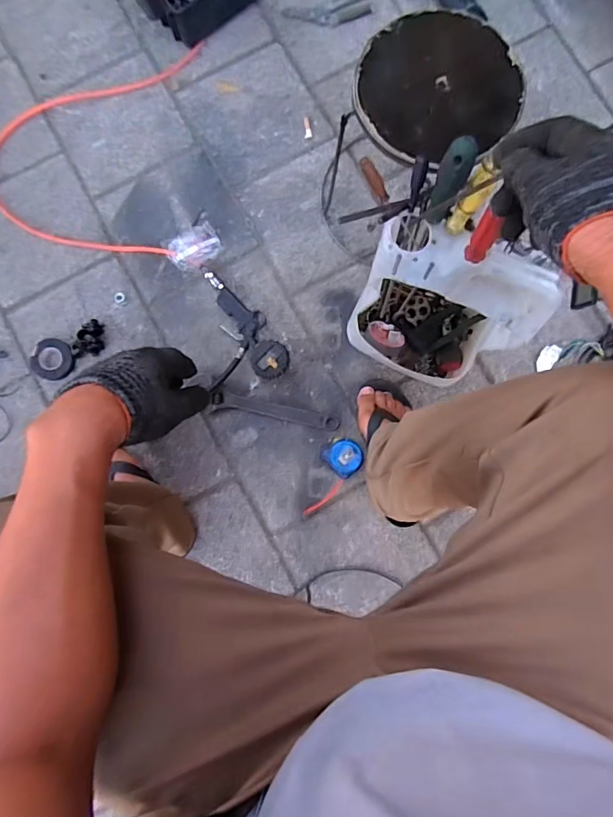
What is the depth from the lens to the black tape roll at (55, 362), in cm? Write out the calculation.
Edges: (29, 359), (75, 359)
Real size across the view ≈ 8.8 cm
Size in pixels = 75 - 29 = 46 px
Focal length ≈ 460 px
Depth = focal length * real size / size in pixels = 460 * 8.8 / 46 = 88.0 cm
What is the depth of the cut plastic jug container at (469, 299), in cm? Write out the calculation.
Edges: (377, 242), (559, 307)
Real size across the view ≈ 29.9 cm
Size in pixels = sqrt((559 - 377)^2 + (307 - 242)^2) = 193 px
Depth = focal length * real size / size in pixels = 460 * 29.9 / 193 = 71.3 cm
